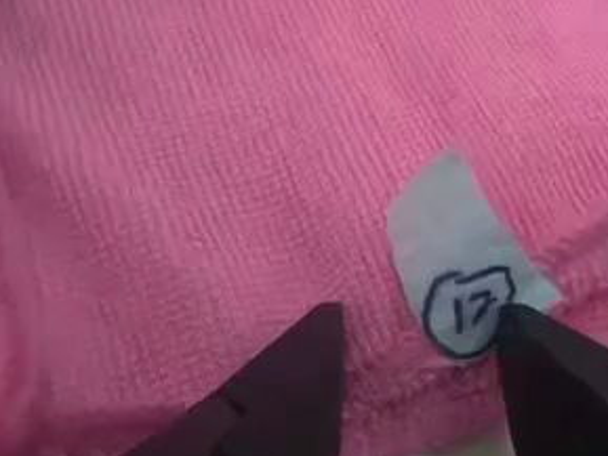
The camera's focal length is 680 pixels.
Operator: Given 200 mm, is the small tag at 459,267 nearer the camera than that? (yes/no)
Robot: yes
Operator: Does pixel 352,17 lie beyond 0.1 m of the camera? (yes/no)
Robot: yes
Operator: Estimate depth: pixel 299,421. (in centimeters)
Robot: 7.0 cm
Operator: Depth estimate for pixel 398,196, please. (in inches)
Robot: 4.7 in
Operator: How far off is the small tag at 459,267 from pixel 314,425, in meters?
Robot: 0.047 m
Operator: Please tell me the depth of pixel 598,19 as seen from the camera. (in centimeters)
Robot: 14.6 cm
